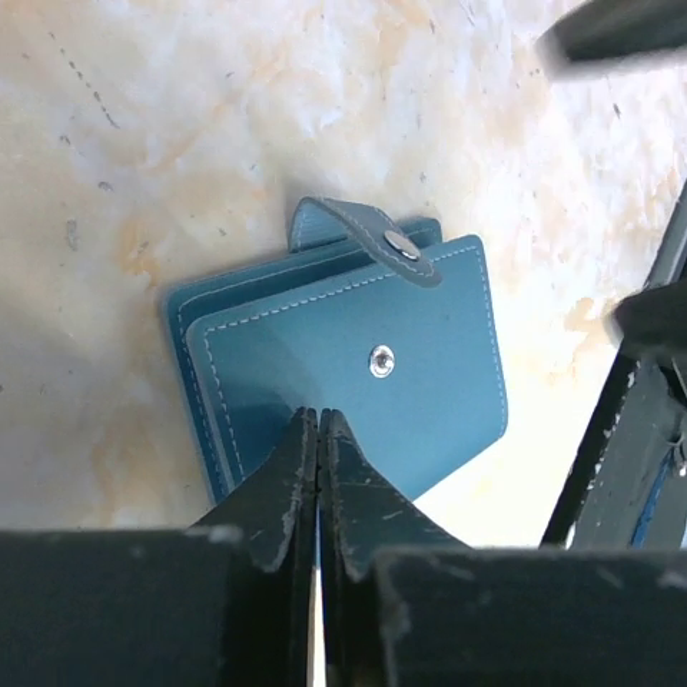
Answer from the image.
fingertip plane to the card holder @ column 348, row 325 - 2.6 cm
